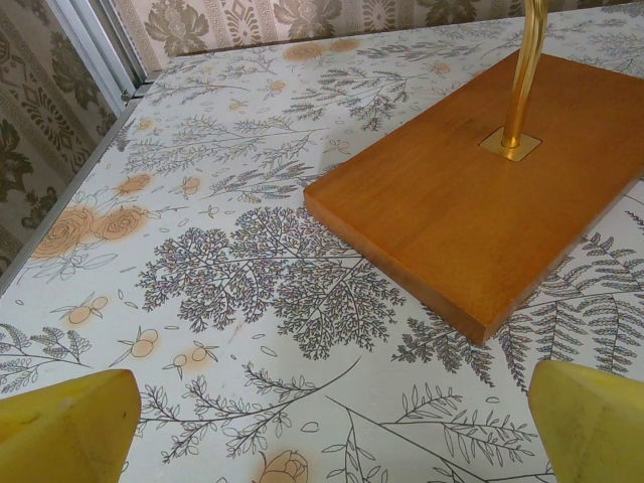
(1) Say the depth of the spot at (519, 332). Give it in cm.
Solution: Approximately 16.7 cm.
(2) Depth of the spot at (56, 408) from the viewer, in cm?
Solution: Approximately 7.3 cm.
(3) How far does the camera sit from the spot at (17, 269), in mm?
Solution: Approximately 244 mm.
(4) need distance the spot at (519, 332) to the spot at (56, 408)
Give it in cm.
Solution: Approximately 16.4 cm.
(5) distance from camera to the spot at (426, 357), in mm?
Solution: Approximately 166 mm.
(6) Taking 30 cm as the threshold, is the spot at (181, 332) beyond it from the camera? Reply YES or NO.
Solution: NO.
